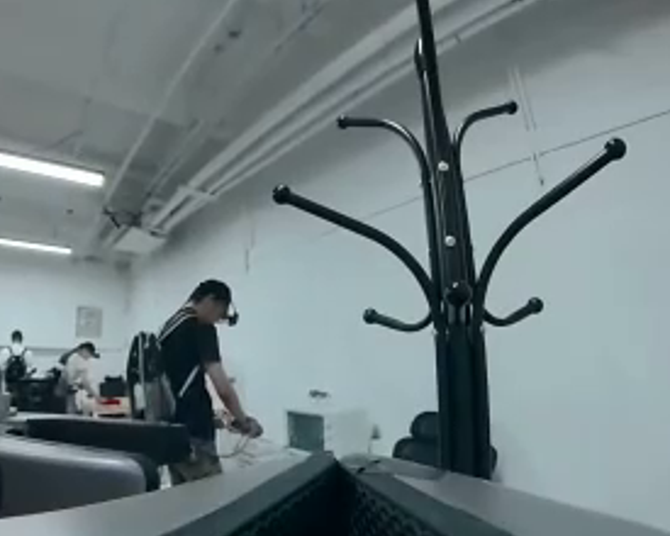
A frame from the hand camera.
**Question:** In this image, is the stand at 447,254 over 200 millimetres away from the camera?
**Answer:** Yes

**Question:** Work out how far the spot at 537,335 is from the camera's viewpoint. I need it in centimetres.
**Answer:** 142.3 centimetres

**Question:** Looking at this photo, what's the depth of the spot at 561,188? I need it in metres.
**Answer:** 0.327 metres

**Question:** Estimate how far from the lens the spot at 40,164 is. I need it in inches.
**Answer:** 97.2 inches

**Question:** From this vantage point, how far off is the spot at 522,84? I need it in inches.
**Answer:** 62.5 inches

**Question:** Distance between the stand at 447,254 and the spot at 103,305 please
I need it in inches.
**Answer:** 242.6 inches

